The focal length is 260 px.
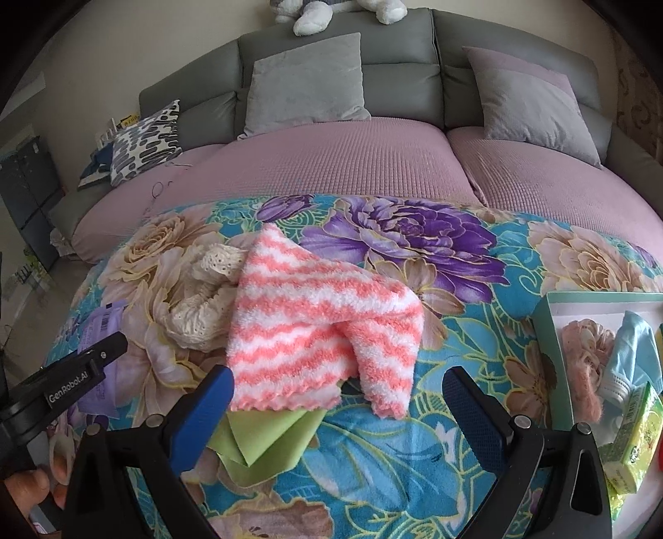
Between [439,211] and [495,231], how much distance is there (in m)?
0.07

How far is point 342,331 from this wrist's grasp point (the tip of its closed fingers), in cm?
3.7

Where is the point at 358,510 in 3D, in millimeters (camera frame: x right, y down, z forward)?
(13, 125, 106)

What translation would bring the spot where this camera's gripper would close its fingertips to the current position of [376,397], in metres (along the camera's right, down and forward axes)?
(0.022, 0.024, 0.008)

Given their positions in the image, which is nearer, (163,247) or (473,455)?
(473,455)

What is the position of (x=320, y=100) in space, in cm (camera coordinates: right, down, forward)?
(-4.5, -53.8, 56.5)

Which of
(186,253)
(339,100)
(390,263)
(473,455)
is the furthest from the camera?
(339,100)

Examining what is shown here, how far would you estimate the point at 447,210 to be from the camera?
26.8cm

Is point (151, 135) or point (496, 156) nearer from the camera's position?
point (496, 156)

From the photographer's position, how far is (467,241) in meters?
0.23

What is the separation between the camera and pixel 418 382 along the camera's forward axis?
0.502 ft

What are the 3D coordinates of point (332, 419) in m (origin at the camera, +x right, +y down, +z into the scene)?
(-0.002, 0.078, 0.144)

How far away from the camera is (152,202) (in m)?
0.52

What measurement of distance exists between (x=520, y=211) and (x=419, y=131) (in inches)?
14.33

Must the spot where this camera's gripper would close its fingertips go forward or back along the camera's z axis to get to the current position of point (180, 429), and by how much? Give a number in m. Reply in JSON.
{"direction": "back", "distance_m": 0.068}

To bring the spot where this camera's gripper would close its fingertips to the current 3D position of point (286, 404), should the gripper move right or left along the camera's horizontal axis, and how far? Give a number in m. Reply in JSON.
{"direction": "left", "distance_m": 0.030}

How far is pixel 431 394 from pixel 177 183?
677 mm

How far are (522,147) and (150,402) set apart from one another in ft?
2.60

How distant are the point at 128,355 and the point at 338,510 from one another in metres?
0.23

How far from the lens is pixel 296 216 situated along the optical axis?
0.960 ft

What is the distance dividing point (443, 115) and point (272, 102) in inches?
21.30

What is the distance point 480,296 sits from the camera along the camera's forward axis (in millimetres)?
186

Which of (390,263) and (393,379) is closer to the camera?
(393,379)

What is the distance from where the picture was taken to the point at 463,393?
8.6 cm

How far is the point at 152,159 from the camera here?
739 mm

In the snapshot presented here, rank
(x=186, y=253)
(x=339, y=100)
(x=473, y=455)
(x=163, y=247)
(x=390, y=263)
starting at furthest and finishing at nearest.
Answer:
(x=339, y=100) → (x=163, y=247) → (x=186, y=253) → (x=390, y=263) → (x=473, y=455)

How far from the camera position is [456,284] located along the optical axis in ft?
0.65
